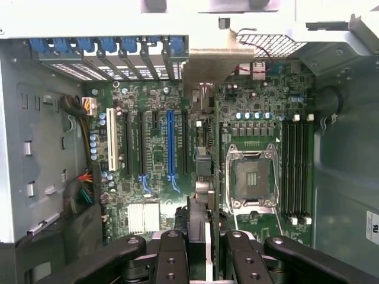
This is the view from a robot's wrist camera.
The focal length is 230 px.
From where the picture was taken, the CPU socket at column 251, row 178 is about 33.8 centimeters away.
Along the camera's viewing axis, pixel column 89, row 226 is 28.1 centimeters out.
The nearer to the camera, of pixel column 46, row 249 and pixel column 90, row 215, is pixel column 46, row 249.
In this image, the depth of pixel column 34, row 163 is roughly 22.0 centimeters.
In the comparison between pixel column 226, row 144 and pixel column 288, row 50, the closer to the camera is pixel column 288, row 50.
